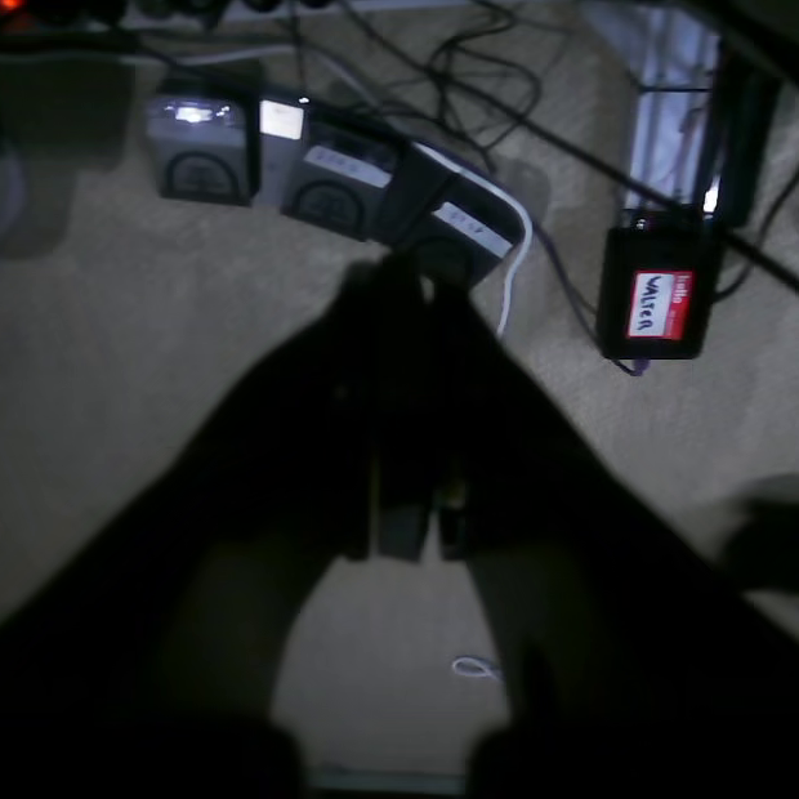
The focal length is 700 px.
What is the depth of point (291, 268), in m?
0.73
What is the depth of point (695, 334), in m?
0.67
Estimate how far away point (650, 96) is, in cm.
56.9
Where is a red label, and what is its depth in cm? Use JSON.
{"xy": [661, 304], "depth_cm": 66.1}
